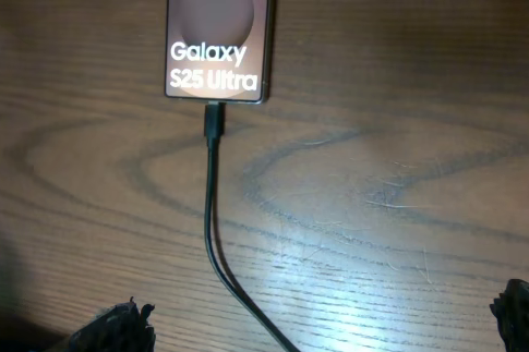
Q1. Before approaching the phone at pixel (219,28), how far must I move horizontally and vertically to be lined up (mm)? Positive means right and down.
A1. -63, -74

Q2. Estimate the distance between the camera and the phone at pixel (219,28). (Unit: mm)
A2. 242

